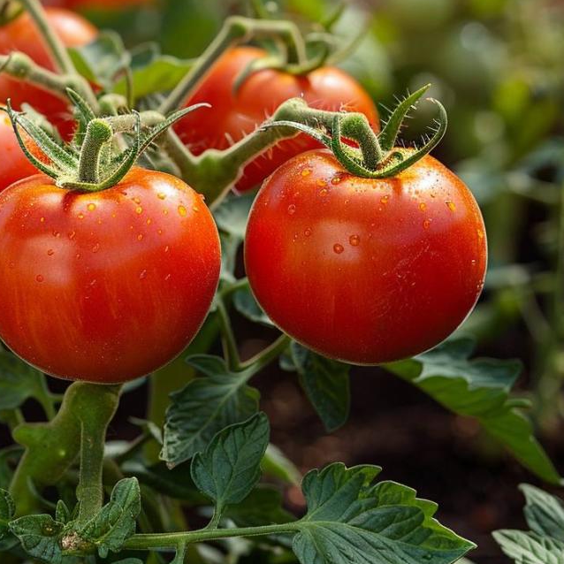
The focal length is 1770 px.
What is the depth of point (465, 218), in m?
0.503
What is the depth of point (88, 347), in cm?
50.1
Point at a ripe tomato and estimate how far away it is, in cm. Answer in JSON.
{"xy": [98, 274], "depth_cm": 49.3}
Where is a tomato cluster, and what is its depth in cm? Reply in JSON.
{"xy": [147, 221], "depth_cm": 49.4}
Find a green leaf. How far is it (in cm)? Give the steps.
Position in the image: (479, 397)
Edge pixels: (424, 353), (558, 474)
Apparent size = sqrt((558 - 424)^2 + (474 - 353)^2) = 181 px
Actual size ≈ 5.8 cm
Depth = focal length * actual size / apparent size = 1770 * 5.8 / 181 = 56.7 cm
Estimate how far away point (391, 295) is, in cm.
49.8
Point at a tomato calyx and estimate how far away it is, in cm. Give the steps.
Position in the image: (91, 144)
Edge pixels: (23, 152), (208, 106)
Apparent size = sqrt((208 - 23)^2 + (152 - 106)^2) = 191 px
Actual size ≈ 5.4 cm
Depth = focal length * actual size / apparent size = 1770 * 5.4 / 191 = 50.0 cm
